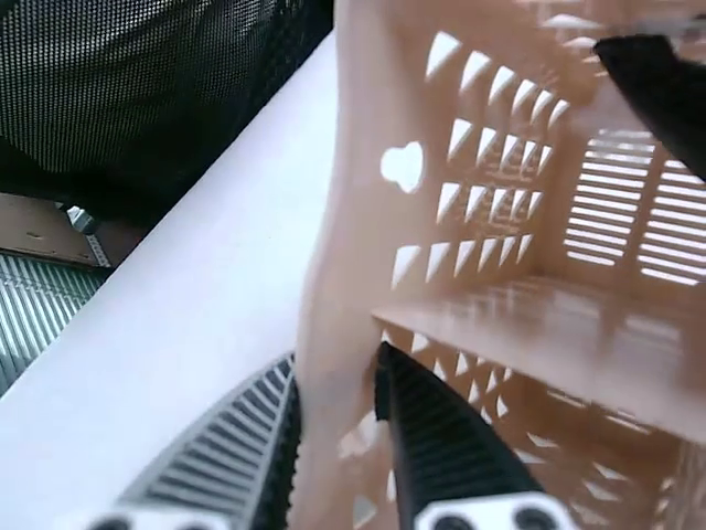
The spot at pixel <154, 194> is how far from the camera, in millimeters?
653

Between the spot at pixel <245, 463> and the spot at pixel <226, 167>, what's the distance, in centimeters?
32.3

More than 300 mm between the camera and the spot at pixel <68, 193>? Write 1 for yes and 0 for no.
1

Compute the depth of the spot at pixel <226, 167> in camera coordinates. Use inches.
15.1

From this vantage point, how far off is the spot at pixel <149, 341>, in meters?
0.371

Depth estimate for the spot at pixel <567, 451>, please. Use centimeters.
23.9

